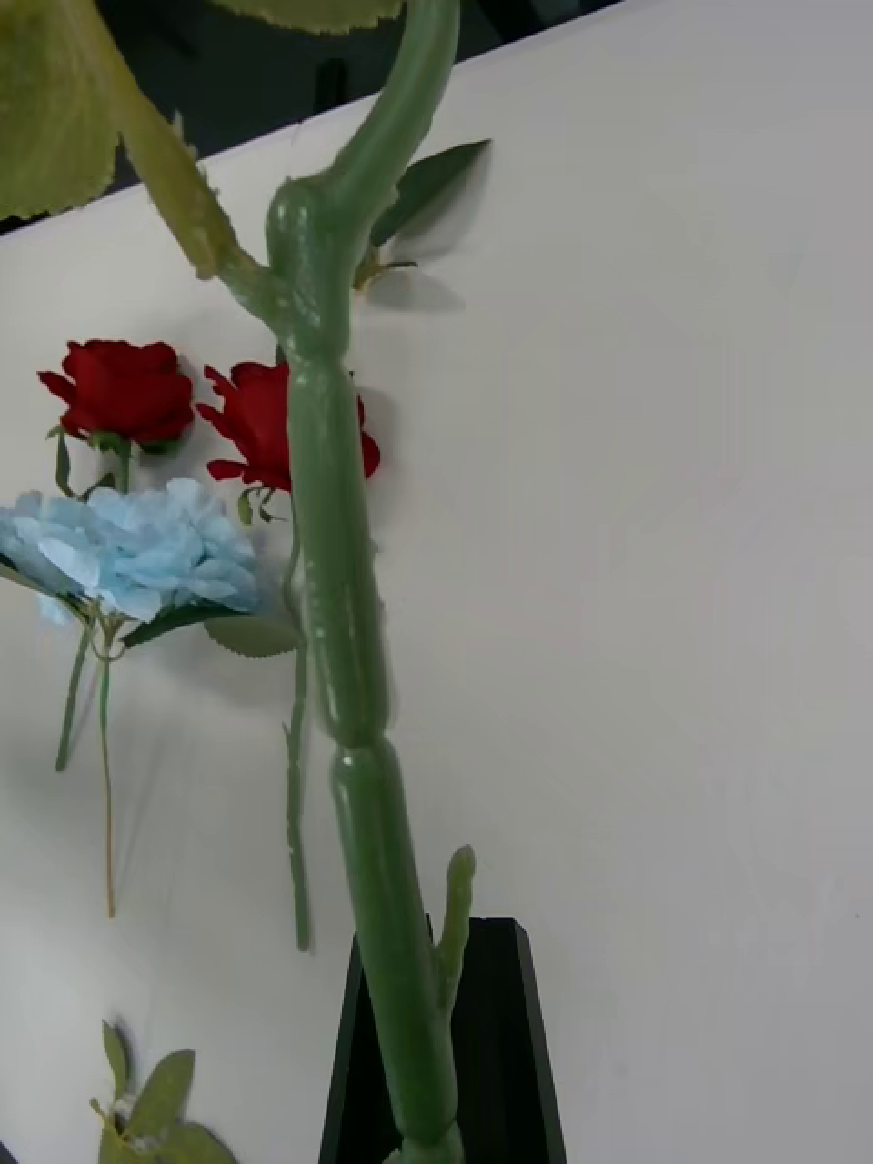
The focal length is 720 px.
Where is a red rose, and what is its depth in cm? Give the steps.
Pixel: (150, 393)
Edge pixels: (49, 390), (189, 396)
Size in pixels = √((189 - 49)² + (396 - 390)²) = 140 px
Actual size ≈ 8.4 cm
Distance from the camera = focal length × actual size / size in pixels = 720 × 8.4 / 140 = 43.2 cm
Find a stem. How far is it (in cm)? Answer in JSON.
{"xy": [71, 697], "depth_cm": 52.1}
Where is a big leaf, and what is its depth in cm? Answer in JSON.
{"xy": [168, 1088], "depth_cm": 41.6}
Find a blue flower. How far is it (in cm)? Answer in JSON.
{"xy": [146, 555], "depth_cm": 35.6}
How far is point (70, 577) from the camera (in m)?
0.361
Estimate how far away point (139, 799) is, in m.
0.463
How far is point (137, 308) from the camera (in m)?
0.530
